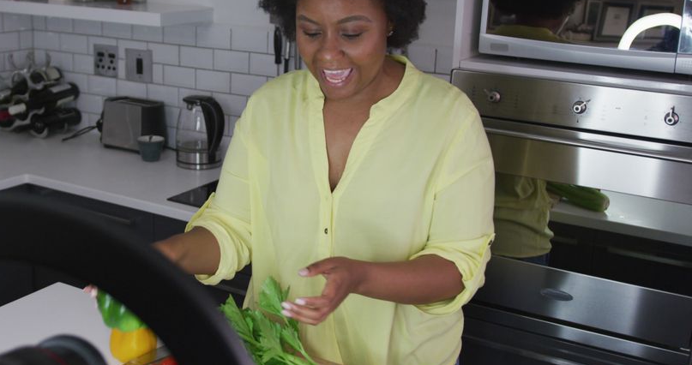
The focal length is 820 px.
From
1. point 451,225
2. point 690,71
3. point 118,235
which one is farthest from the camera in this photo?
point 690,71

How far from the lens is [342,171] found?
63.6 inches

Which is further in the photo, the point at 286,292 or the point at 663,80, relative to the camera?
the point at 663,80

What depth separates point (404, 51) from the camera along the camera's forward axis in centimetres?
265

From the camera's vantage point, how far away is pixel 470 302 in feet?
7.92

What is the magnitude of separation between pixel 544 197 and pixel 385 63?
2.75 feet

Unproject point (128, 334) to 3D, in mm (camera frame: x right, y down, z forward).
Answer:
(-372, 260, 1386)

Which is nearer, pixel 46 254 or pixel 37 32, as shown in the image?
pixel 46 254

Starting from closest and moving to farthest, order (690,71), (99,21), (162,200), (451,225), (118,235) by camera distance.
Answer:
(118,235) → (451,225) → (690,71) → (162,200) → (99,21)

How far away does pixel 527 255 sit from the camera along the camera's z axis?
2340mm

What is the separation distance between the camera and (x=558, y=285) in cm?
231

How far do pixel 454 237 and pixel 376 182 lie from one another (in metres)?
0.18

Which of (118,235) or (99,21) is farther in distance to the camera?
(99,21)

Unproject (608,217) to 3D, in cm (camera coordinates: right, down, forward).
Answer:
(70, 9, 224)

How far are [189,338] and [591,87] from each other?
1920 millimetres

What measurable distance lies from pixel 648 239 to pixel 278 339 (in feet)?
4.02

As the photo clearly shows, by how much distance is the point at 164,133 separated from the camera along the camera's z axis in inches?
127

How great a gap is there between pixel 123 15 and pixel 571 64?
1539mm

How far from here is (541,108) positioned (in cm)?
224

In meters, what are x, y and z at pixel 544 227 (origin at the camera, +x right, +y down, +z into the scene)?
(0.56, 0.13, 2.33)

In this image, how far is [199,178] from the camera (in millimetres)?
2880

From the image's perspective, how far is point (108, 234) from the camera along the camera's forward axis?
38 centimetres

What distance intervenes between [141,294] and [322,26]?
1.13 metres
